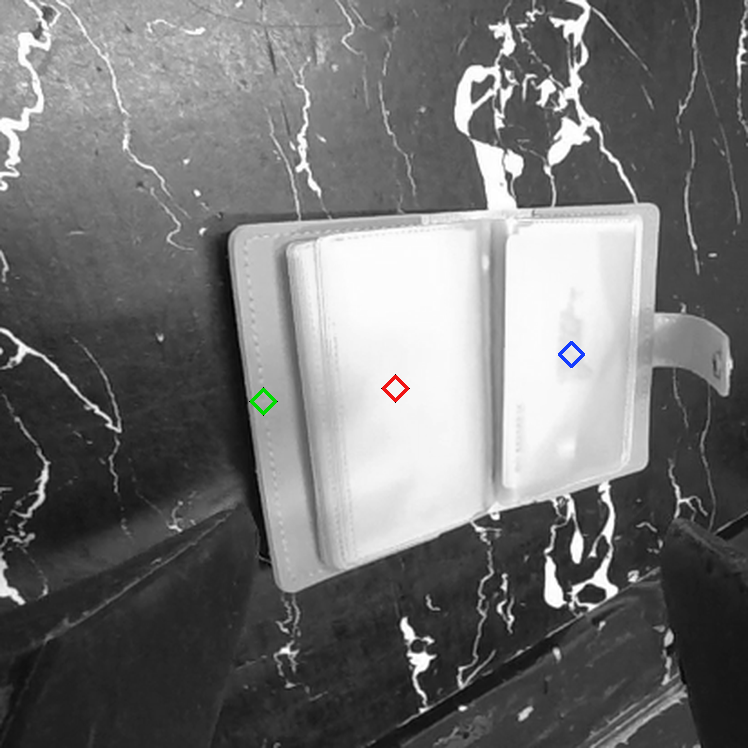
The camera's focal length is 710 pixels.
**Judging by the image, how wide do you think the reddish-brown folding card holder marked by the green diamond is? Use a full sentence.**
Side to side, the width of the reddish-brown folding card holder marked by the green diamond is about 10.0 centimeters.

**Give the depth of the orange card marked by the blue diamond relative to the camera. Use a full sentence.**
The orange card marked by the blue diamond sits 24.6 centimeters from the camera.

